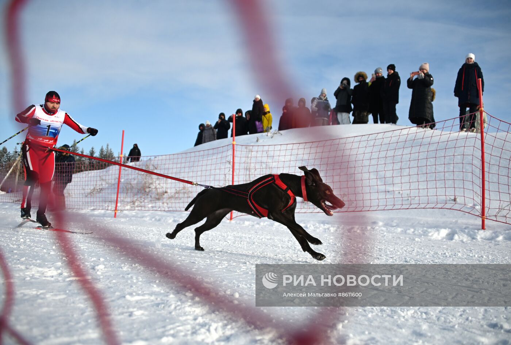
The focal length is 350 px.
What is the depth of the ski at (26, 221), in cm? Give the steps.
Opposite edges: (16, 227), (36, 222)
Actual size ~ 29.6 cm
Size in the image = sqrt((36 - 16)**2 + (227 - 222)**2) = 21 px
Distance from the camera = focal length * actual size / size in the image = 350 * 29.6 / 21 = 493.3 cm
